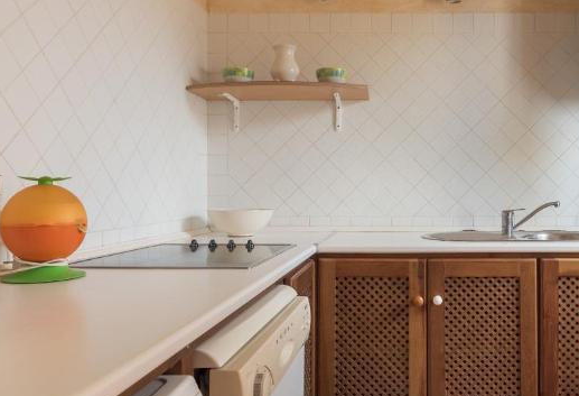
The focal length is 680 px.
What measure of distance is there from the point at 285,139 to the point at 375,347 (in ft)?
3.51

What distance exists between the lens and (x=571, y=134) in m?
2.98

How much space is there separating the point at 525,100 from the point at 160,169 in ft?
5.42

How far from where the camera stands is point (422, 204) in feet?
9.96

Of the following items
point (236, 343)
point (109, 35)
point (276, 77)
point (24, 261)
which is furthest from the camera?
point (276, 77)

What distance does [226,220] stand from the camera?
258 centimetres

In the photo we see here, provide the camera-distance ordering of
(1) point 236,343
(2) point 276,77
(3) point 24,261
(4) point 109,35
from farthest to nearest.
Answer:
(2) point 276,77, (4) point 109,35, (3) point 24,261, (1) point 236,343

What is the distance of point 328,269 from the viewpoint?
7.80 feet

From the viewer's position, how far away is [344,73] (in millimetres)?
2827

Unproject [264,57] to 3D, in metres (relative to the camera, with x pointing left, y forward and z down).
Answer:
(0.11, 3.05, -0.64)

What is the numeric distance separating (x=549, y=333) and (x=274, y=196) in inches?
50.0

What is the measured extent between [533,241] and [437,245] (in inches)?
13.5

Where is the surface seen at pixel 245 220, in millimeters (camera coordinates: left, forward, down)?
(166, 2580, 81)

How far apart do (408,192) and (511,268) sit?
76 centimetres

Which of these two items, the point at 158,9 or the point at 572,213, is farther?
the point at 572,213

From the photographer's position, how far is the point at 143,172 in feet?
7.43

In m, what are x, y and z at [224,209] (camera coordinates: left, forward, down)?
(0.29, 3.05, 0.05)

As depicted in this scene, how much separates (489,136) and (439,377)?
1.15m

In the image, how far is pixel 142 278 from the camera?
138 cm

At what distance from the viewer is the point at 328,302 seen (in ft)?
7.78

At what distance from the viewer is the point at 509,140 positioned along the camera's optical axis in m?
3.00

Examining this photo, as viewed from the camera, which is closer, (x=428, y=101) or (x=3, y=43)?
(x=3, y=43)
